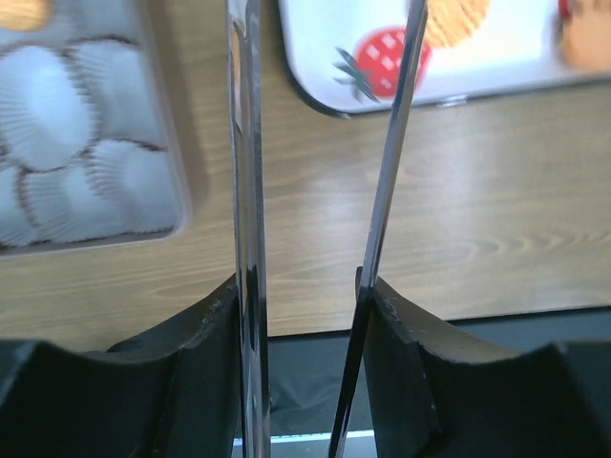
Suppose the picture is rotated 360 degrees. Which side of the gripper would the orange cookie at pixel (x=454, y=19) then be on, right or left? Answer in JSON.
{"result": "right"}
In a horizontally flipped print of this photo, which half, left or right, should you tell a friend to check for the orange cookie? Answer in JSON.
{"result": "left"}
